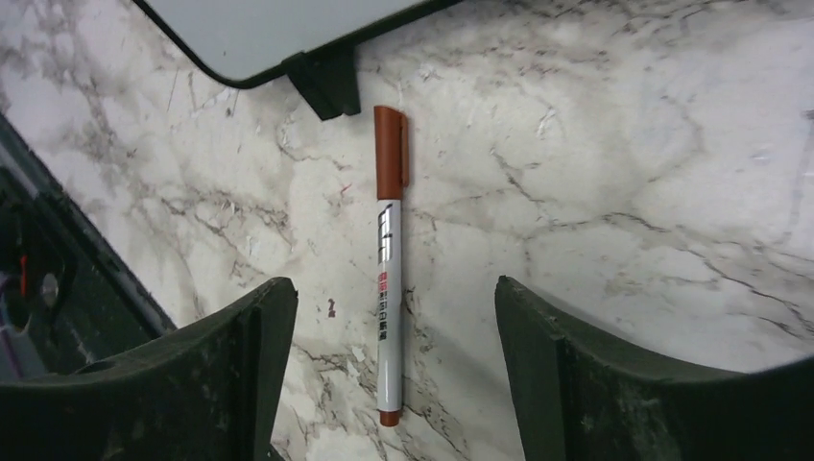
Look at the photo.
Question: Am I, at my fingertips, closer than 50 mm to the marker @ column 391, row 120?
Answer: No

